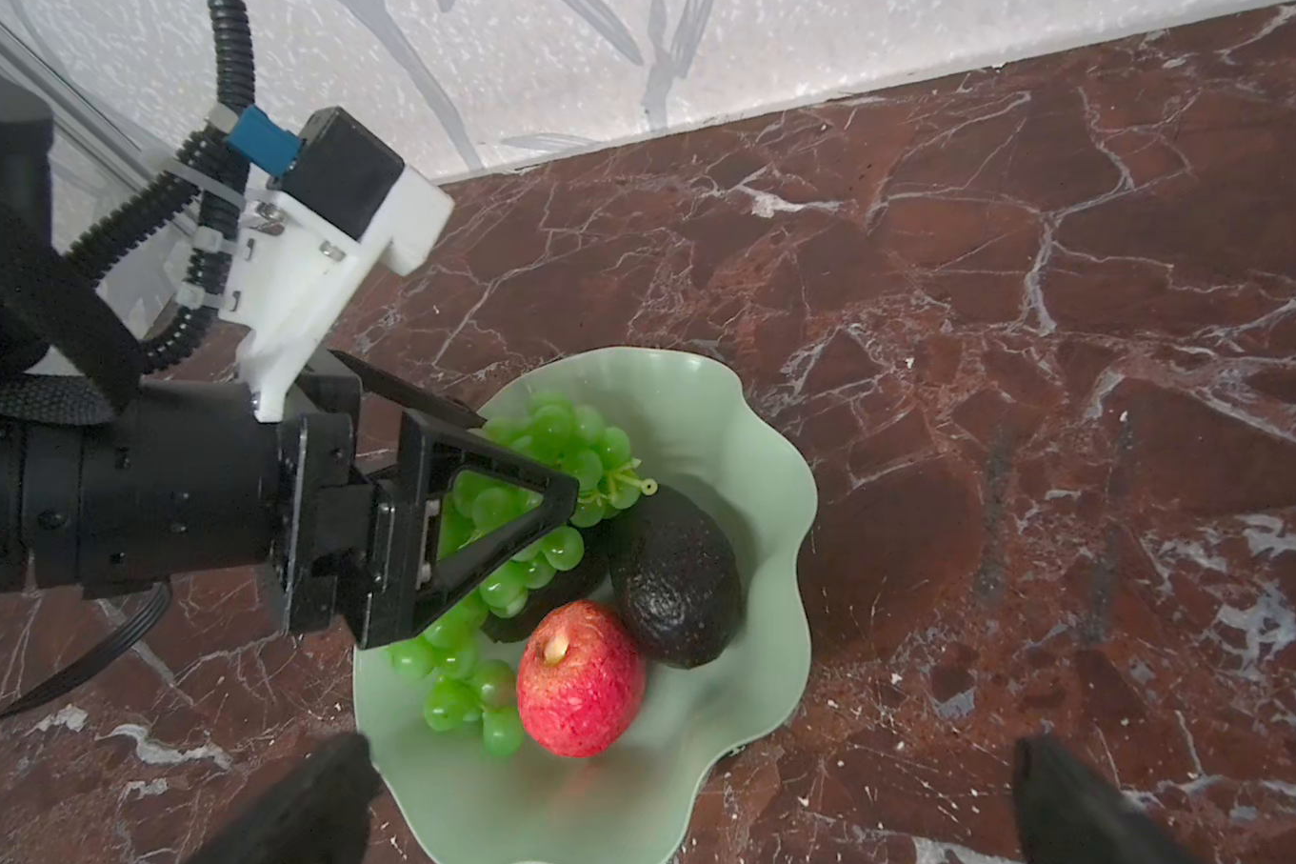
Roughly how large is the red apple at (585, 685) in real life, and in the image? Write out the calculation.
Real size ~ 5.7 cm
Edges: (531, 637), (630, 726)
Size in the image = sqrt((630 - 531)**2 + (726 - 637)**2) = 133 px
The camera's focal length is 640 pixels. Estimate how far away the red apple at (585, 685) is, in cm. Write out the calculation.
Depth = focal length * real size / size in the image = 640 * 5.7 / 133 = 27.4 cm
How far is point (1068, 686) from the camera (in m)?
0.260
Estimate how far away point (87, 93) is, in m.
0.664
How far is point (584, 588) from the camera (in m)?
0.317
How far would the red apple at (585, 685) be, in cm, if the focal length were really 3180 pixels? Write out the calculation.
Depth = focal length * real size / size in the image = 3180 * 5.7 / 133 = 136.3 cm
